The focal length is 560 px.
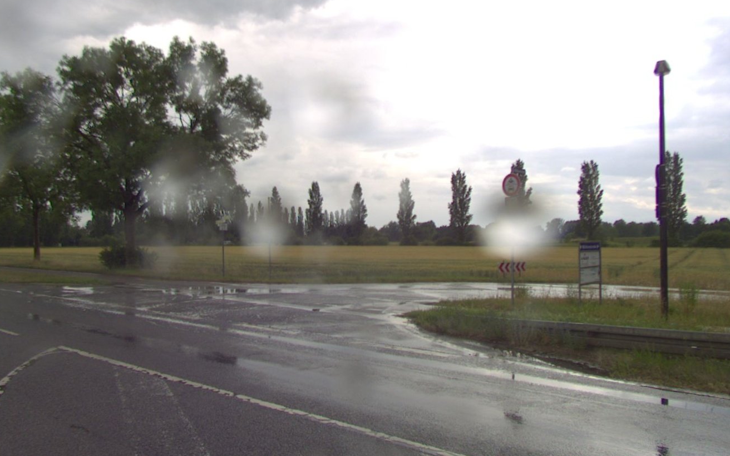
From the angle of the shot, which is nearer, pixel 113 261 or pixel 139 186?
pixel 139 186

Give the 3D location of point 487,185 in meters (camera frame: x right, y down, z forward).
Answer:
(3.31, -1.13, 15.58)

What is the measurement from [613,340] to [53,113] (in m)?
30.2

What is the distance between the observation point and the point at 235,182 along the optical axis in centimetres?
2780

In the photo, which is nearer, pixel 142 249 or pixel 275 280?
pixel 275 280

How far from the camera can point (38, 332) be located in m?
9.00

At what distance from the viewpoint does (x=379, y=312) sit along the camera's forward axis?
43.5 feet

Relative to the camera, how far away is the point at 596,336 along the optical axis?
27.7ft

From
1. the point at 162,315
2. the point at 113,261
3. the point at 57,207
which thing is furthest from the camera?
the point at 57,207

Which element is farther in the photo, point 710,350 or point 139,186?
point 139,186

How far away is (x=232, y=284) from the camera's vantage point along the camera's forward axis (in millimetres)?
22807

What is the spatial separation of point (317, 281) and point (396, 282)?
401cm

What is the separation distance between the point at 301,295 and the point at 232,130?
15.8 meters

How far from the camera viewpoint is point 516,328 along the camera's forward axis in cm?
943

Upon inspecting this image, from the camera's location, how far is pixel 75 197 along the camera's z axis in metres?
34.1

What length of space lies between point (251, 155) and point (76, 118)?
10.1m

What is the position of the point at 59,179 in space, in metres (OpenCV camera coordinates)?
(-18.40, -2.84, 31.97)

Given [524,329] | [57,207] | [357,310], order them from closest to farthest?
[524,329]
[357,310]
[57,207]

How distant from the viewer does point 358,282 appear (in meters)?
24.9

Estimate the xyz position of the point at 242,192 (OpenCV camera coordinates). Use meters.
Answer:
(-6.39, -1.77, 28.45)

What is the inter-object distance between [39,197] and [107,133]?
1112 cm

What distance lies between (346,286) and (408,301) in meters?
6.93

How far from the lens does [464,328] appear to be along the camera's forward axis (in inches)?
390
